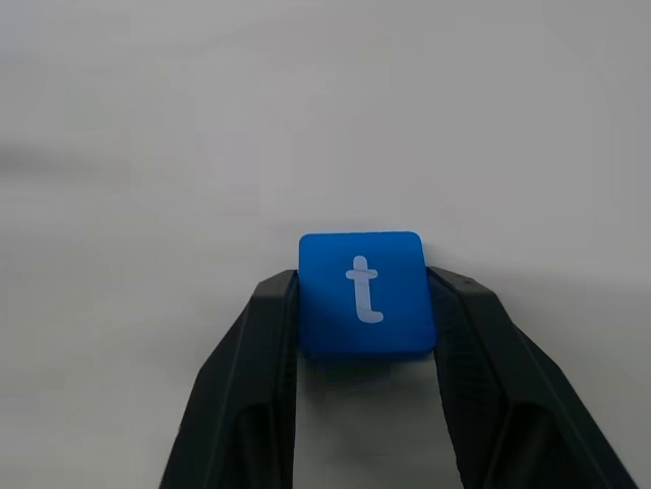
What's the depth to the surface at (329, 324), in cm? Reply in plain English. Along the camera's viewing axis, the surface at (329, 324) is 9.0cm out.
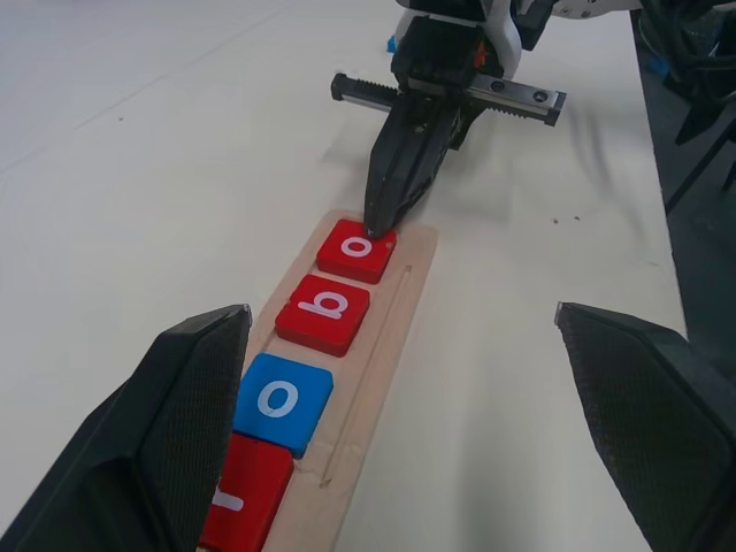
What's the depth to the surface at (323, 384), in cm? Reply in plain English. Along the camera's viewing axis, the surface at (323, 384) is 15.8cm out.
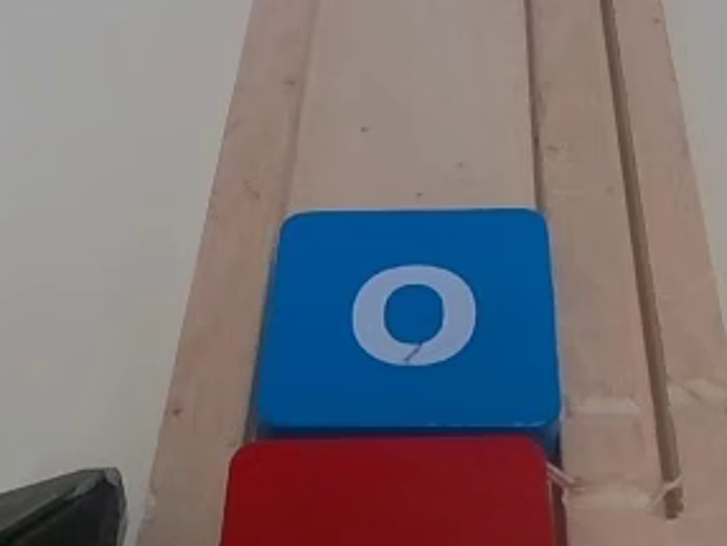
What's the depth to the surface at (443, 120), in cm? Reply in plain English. Along the camera's viewing axis, the surface at (443, 120) is 13.5cm out.
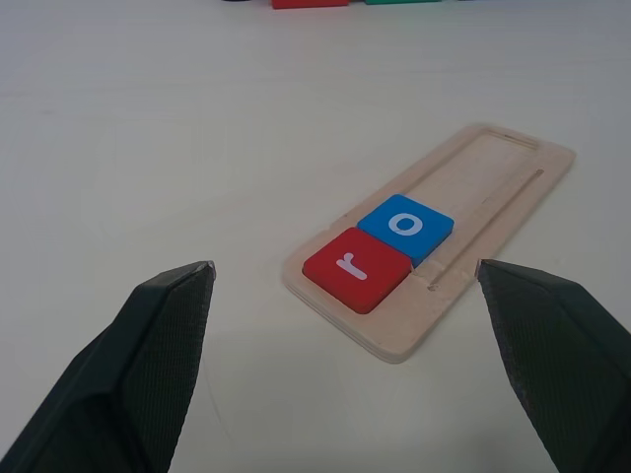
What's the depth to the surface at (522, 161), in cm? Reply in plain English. Along the camera's viewing axis, the surface at (522, 161) is 21.7cm out.
